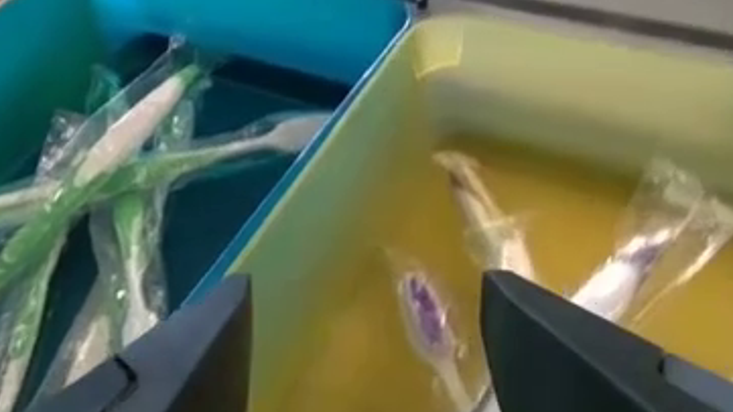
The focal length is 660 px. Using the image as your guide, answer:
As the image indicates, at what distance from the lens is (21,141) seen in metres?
0.30

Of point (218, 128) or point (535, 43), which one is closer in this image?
point (535, 43)

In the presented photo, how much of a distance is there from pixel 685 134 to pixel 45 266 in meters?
0.23

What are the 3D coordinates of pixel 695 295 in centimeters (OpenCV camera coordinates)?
(10.3, 2.8, 21.6)

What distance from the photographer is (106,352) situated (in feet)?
0.71

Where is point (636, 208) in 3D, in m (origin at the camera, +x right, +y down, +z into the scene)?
(0.094, 0.000, 0.237)

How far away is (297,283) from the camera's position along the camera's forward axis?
0.20 meters

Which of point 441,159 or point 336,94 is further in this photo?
point 336,94

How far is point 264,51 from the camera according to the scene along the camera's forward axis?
0.29 metres

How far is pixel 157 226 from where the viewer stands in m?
0.25

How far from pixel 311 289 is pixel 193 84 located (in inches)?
4.55

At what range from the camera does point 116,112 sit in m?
0.26

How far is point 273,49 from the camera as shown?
0.29 m

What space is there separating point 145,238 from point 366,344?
91mm

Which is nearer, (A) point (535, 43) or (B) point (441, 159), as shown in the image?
(A) point (535, 43)

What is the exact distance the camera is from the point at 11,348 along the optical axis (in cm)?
22.4

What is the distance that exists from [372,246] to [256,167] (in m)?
0.06

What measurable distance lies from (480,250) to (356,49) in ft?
0.32

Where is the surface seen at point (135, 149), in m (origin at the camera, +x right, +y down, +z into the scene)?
(-0.093, -0.023, 0.255)

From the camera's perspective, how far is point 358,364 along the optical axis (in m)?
0.22

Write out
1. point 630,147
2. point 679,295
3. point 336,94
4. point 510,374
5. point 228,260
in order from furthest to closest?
1. point 336,94
2. point 630,147
3. point 679,295
4. point 228,260
5. point 510,374

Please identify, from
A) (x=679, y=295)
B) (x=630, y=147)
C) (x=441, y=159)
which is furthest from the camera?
(x=441, y=159)

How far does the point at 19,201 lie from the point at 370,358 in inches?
6.08
